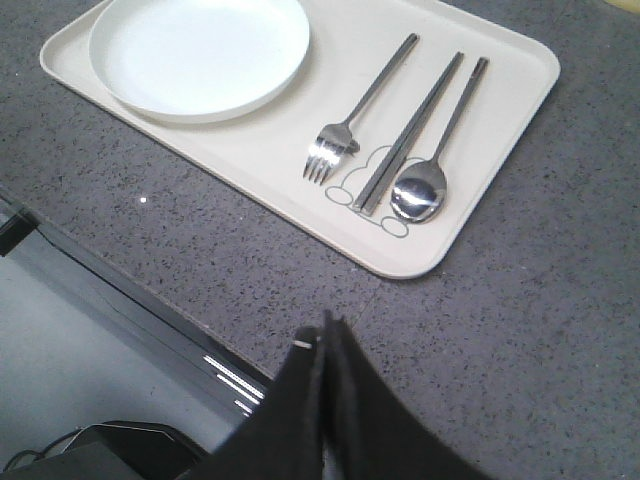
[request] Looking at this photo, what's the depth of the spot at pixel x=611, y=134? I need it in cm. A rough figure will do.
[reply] 39 cm
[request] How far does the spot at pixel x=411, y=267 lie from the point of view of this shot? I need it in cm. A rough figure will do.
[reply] 33 cm
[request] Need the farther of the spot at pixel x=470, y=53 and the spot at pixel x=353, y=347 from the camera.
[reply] The spot at pixel x=470, y=53
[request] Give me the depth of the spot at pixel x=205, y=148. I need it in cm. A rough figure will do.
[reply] 38 cm
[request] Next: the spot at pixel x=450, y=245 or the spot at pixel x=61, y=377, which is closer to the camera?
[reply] The spot at pixel x=450, y=245
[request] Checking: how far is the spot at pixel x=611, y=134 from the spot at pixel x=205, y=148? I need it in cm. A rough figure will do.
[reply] 32 cm
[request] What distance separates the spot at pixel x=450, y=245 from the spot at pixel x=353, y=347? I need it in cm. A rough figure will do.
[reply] 24 cm
